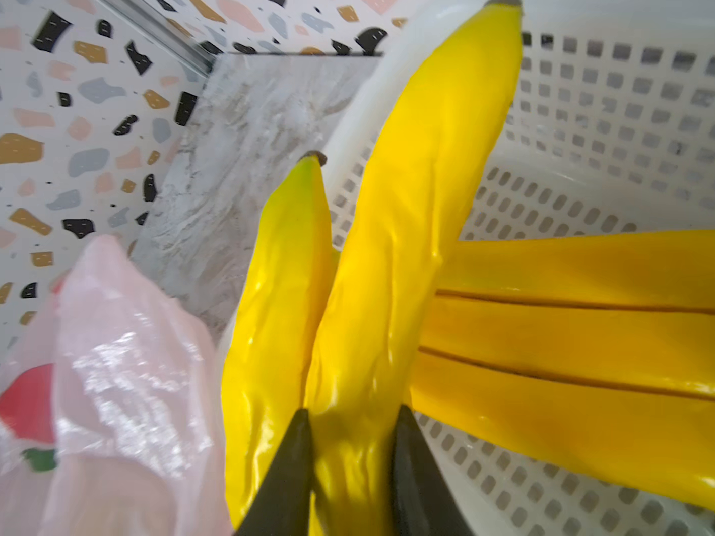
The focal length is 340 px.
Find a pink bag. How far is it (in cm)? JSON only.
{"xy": [85, 449], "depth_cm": 20.8}
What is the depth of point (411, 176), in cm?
8.4
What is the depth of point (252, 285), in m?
0.09
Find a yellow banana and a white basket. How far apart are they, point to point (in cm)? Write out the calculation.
Yellow banana: at (700, 270), depth ≈ 13.0 cm
White basket: at (673, 123), depth ≈ 14.6 cm
Offset in the image plane ≈ 5.8 cm
Depth offset = 14.6 - 13.0 = 1.6 cm
Distance = √(offset in the image plane² + depth offset²) = √(5.8² + 1.6²) = 6.0 cm
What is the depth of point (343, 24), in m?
0.35
